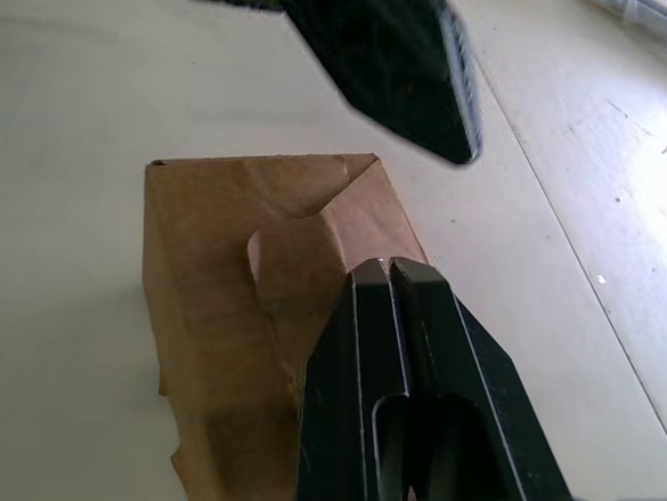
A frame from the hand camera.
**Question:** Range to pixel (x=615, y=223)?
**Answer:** approx. 0.259m

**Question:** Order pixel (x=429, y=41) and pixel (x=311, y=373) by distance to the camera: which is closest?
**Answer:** pixel (x=311, y=373)

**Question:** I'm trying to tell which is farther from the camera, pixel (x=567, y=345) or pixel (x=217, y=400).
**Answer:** pixel (x=567, y=345)

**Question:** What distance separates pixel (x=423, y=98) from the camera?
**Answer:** approx. 0.096m

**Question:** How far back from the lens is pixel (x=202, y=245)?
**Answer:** approx. 0.099m

